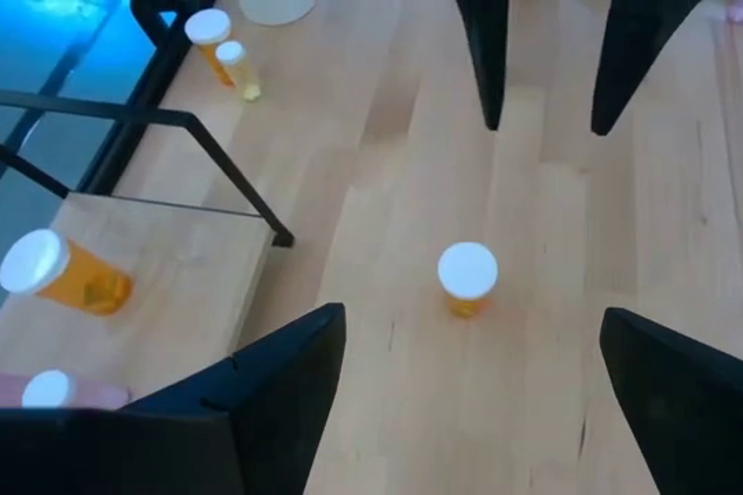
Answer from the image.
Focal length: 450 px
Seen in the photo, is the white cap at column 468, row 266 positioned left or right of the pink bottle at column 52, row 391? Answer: Right.
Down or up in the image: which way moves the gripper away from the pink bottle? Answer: Up.
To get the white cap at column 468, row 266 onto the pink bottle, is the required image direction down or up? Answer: Down.
